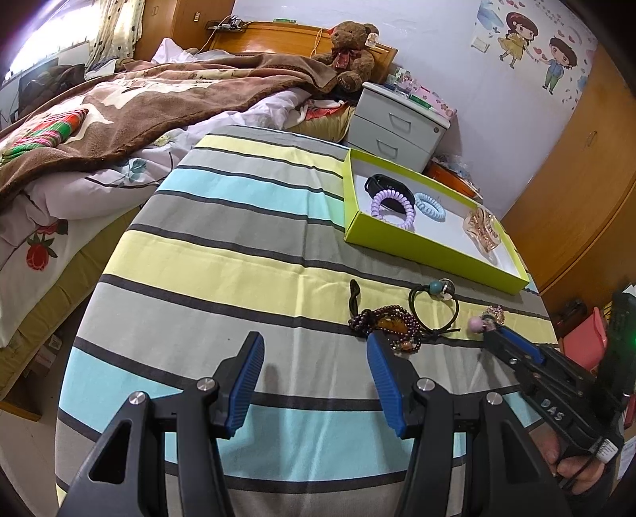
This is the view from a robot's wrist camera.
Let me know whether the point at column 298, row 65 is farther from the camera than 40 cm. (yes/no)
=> yes
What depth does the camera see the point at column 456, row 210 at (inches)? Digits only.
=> 13.2
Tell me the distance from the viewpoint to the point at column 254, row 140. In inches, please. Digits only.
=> 11.7
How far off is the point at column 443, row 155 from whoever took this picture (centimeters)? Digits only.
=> 113.7
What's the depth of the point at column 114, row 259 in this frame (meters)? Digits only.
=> 0.138
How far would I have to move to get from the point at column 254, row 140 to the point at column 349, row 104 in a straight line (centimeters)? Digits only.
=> 88.9
